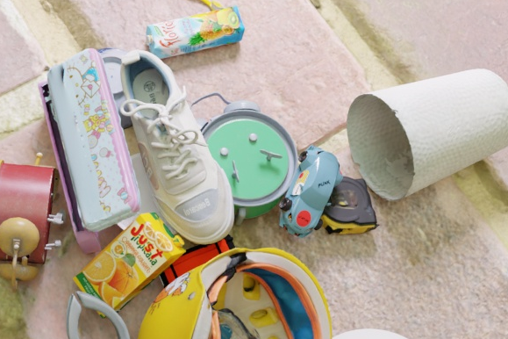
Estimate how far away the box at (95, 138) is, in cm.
92.9
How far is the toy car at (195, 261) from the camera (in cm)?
93.9
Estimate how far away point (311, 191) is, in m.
0.920
